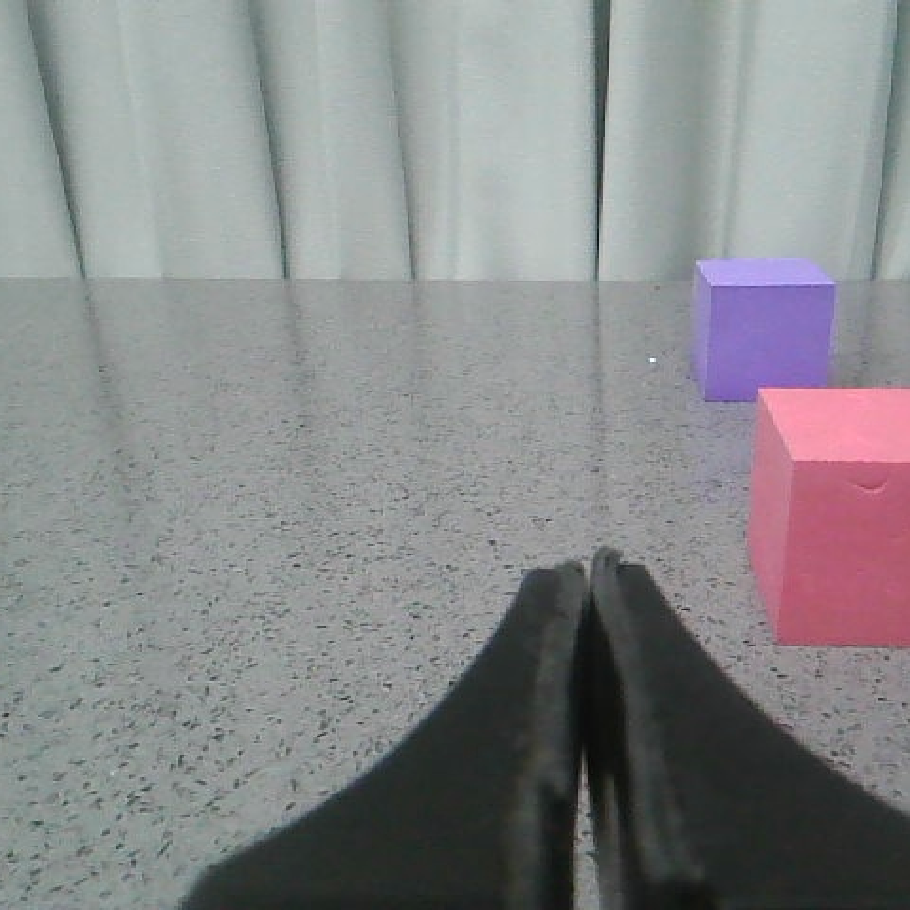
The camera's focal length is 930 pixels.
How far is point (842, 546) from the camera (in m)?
0.263
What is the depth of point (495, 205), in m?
0.715
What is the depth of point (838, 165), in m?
0.686
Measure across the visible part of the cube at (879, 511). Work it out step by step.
True size ≈ 8.1 cm
Endpoints: (879, 389), (879, 645)
Apparent size = 645 − 389 = 256 px
